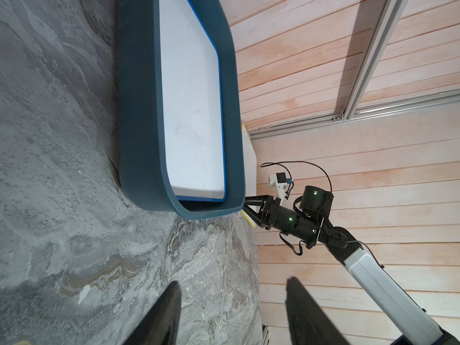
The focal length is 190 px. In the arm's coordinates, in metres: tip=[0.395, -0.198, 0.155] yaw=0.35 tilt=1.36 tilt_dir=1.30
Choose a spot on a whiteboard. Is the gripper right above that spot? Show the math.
Whiteboard: pixel (190, 65)
Where the gripper would land: (52, 283)
Gap right in the image ~ 0.071 m
Gap up in the image ~ 0.296 m
Image right, in the arm's axes = (cos(yaw), sin(yaw)) = (cos(0.35), sin(0.35)) = (0.939, 0.343)
Image up, in the arm's axes = (-sin(yaw), cos(yaw)) = (-0.343, 0.939)
Move = gap right * image right + gap up * image up = 0.071 * (0.939, 0.343) + 0.296 * (-0.343, 0.939) = (-0.035, 0.302) m
Goal = tip + move = (0.395, -0.198) + (-0.035, 0.302) = (0.360, 0.104) m
Distance to move = sqrt((-0.035)**2 + 0.302**2) = 0.304 m
Lined up (within 0.02 m)? 0.304 >= 0.02, so no
